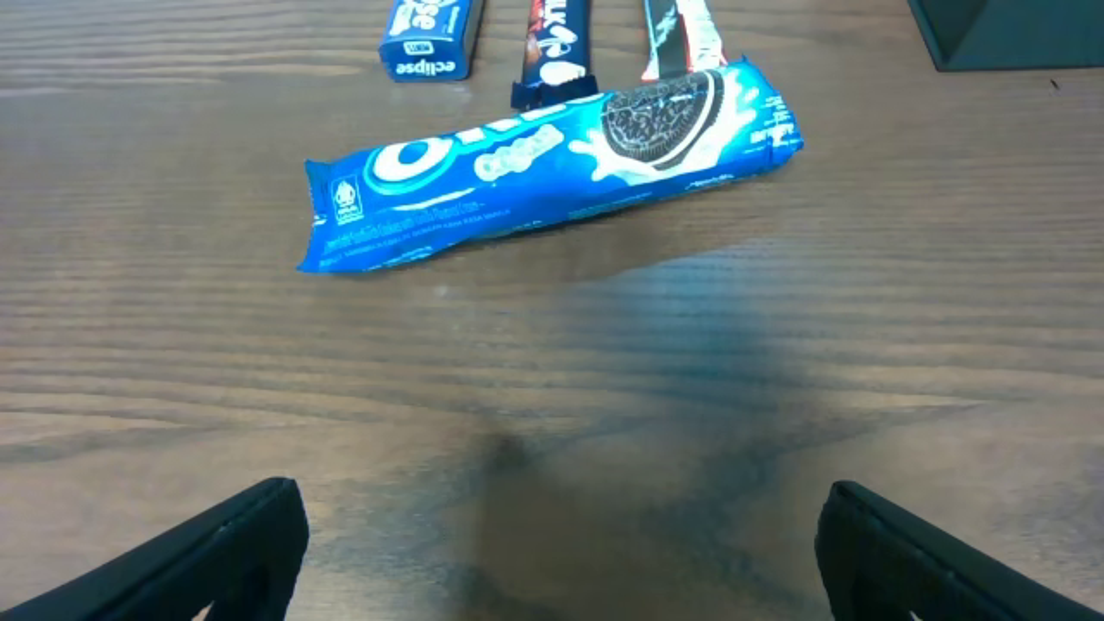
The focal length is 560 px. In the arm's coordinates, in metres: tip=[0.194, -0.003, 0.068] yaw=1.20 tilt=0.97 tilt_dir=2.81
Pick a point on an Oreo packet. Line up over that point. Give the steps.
Oreo packet: pixel (608, 152)
Going straight down, the gripper lands at: (569, 559)
Offset right in the image ≈ 0.017 m
Offset up in the image ≈ 0.125 m
Image right, in the arm's axes = (cos(yaw), sin(yaw)) = (cos(1.20), sin(1.20)) = (0.362, 0.932)
Image up, in the arm's axes = (-sin(yaw), cos(yaw)) = (-0.932, 0.362)
Move = offset right × image right + offset up × image up = 0.017 × (0.362, 0.932) + 0.125 × (-0.932, 0.362) = (-0.110, 0.061) m
New position = tip + move = (0.194, -0.003) + (-0.110, 0.061) = (0.084, 0.058) m
Distance to move = √((-0.110)² + 0.061²) = 0.126 m
Lined up already (within 0.02 m)? 0.126 ≥ 0.02, so no
